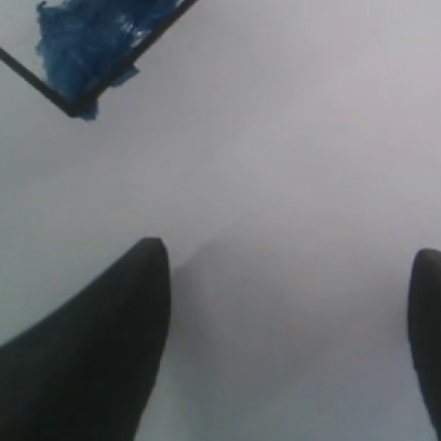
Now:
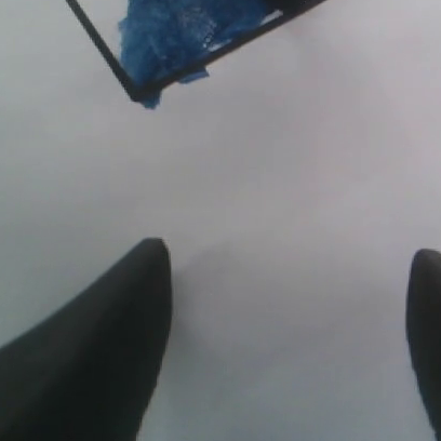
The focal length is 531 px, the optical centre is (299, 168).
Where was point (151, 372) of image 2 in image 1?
on the gripper
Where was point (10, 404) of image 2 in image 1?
on the gripper
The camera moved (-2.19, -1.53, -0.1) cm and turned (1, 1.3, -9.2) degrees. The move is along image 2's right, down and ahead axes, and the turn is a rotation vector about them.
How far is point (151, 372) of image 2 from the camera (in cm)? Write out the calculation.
Same point in image 1: it moves with the camera, so can't triangulate
Estimated depth ≈ 10.7 cm
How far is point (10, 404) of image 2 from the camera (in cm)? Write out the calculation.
Same point in image 1: it moves with the camera, so can't triangulate
Estimated depth ≈ 6.1 cm
